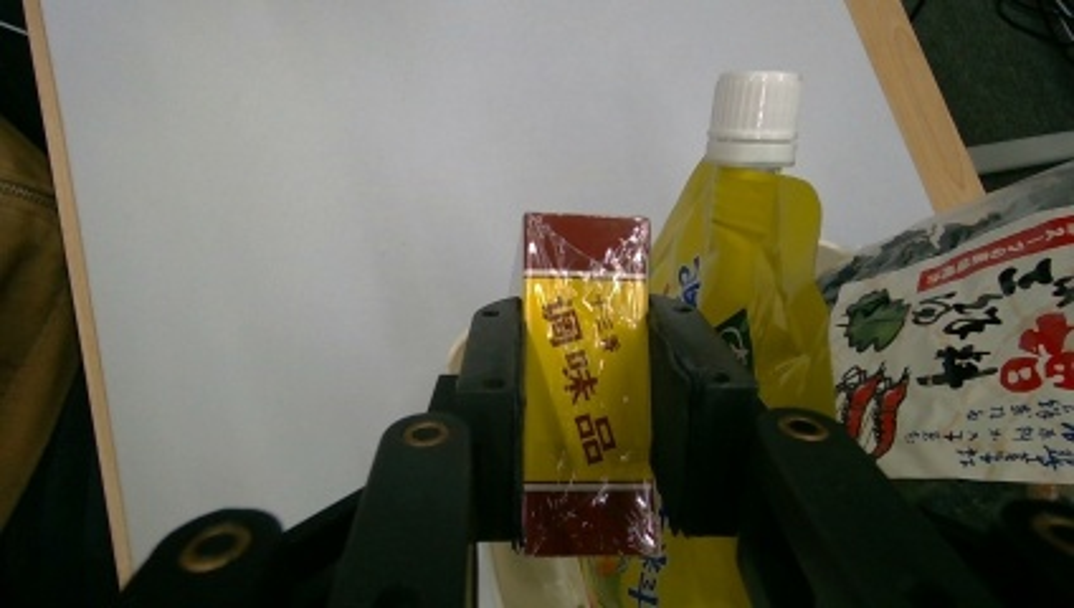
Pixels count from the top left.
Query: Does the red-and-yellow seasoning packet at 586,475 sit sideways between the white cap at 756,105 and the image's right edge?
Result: no
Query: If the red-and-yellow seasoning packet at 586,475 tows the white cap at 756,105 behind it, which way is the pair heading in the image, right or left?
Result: left
